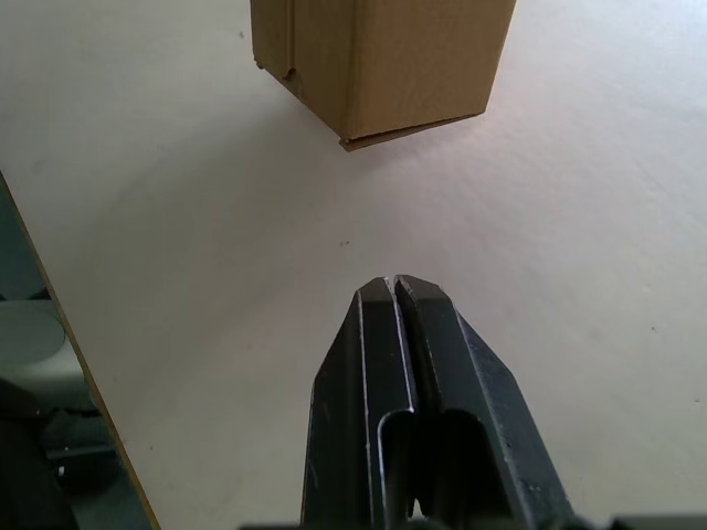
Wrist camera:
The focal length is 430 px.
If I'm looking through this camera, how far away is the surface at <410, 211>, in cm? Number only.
17.7
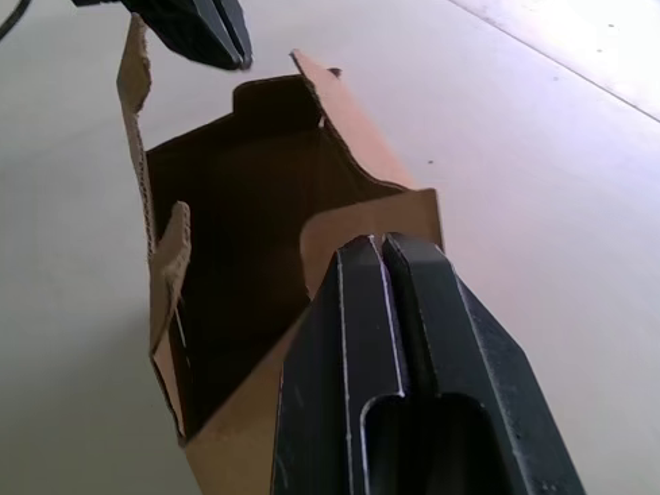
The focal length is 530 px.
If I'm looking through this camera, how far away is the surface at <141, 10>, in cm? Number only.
17.5
